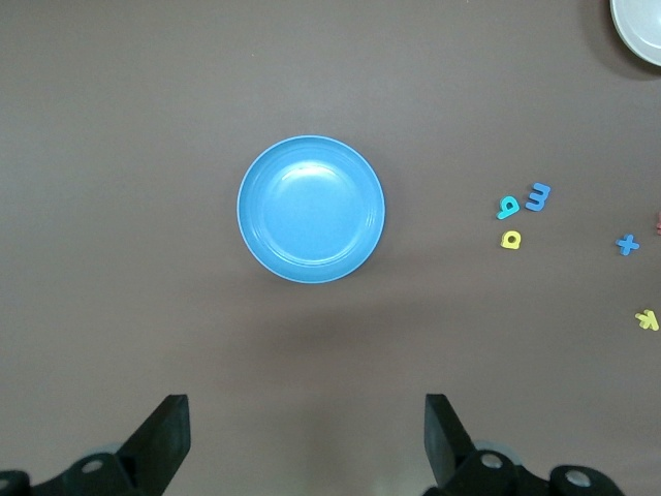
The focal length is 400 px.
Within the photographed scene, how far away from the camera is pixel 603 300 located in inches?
22.81

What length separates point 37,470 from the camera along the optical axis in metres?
0.630

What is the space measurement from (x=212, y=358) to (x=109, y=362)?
0.156 meters

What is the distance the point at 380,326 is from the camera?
23.12 inches

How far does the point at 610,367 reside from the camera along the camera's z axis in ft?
1.963

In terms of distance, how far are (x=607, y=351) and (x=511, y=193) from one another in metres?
0.286

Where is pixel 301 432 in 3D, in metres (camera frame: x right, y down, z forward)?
(-0.051, 0.280, 0.620)

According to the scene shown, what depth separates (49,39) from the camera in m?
0.515

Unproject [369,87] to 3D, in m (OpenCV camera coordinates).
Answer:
(0.047, -0.217, 0.525)

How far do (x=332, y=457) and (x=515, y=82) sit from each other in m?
0.608

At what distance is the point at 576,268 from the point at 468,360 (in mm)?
204

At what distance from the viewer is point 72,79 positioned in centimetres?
52.4

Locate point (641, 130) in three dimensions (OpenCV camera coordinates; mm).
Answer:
(415, -164, 535)

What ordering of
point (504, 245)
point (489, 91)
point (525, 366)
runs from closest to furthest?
point (489, 91) → point (504, 245) → point (525, 366)

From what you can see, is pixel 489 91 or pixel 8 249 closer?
pixel 489 91

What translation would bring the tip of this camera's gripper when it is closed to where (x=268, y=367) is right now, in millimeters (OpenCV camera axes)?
(-88, 110, 435)

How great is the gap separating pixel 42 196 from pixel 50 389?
29.3cm

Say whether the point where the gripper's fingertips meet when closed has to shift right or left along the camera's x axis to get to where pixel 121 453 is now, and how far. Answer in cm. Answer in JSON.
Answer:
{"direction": "left", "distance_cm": 5.2}

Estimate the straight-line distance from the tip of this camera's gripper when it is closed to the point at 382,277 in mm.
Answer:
418

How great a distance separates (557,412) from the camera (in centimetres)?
61.2

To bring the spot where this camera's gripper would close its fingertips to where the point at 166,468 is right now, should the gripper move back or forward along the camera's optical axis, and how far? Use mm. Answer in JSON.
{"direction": "back", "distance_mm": 34}

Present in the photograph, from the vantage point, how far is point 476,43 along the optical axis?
51.4 centimetres

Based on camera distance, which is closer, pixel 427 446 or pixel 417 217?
pixel 427 446

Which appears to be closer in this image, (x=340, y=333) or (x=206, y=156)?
(x=206, y=156)

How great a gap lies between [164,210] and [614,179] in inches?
24.55

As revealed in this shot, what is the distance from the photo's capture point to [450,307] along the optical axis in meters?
0.582

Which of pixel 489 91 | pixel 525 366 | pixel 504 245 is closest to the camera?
pixel 489 91
